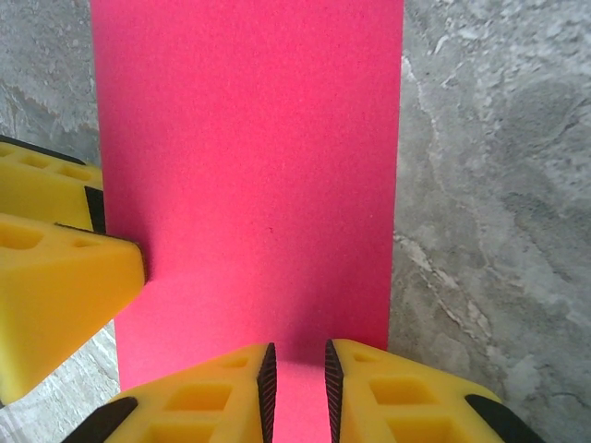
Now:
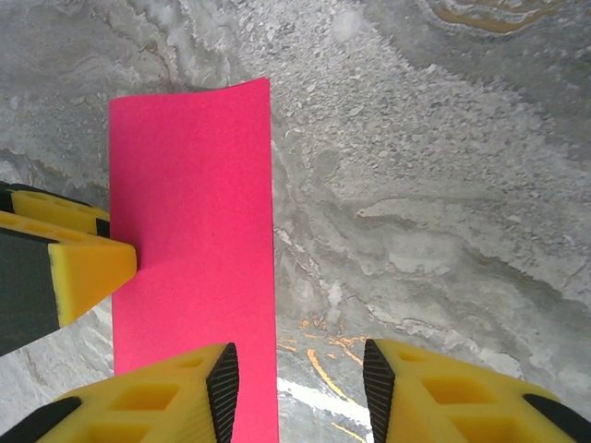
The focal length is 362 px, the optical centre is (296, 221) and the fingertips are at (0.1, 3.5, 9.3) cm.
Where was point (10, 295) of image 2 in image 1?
out of view
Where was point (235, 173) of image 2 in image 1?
[318, 117]
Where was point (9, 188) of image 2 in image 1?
out of view
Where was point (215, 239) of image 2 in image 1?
[275, 239]
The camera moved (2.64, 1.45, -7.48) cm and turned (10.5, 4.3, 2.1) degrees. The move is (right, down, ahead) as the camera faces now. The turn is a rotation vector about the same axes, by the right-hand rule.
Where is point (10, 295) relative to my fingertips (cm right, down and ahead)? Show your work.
Same point in image 1: out of view, so can't triangulate
Depth by eye ≈ 13.3 cm
Right of the camera ≈ -10.7 cm
Down from the camera ≈ 2.8 cm
Offset = (right, down, depth) - fingertips = (-10.7, 2.8, 13.3) - (0.1, 3.5, 9.3) = (-10.8, -0.7, 4.0) cm
Between the fingers? no
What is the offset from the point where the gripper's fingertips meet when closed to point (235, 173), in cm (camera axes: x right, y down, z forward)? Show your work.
Same point in image 1: (318, 117)
Lens distortion: small
Without the rotation = (318, 117) rotated by (-10.5, -4.3, -2.1) degrees = (288, 186)
Shift in x = 288 - 235 = 53 px
Pixels from centre = 288 - 296 = -8 px
Depth = (focal length × move right - pixels from centre × move ahead) / shift = (362 × 2.64 - (-8) × (-7.48)) / 53 = (955.68 - 59.84) / 53 = 895.84 / 53 = 16.9 cm
Right of the camera = (x - centre x) × depth / focal length = (235 - 296) × 16.9 / 362 = -2.8 cm
Down from the camera = (y - centre y) × depth / focal length = (173 - 221) × 16.9 / 362 = -2.2 cm
Offset = (right, down, depth) - fingertips = (-2.8, -2.2, 16.9) - (0.1, 3.5, 9.3) = (-2.9, -5.7, 7.6) cm
Between the fingers? no
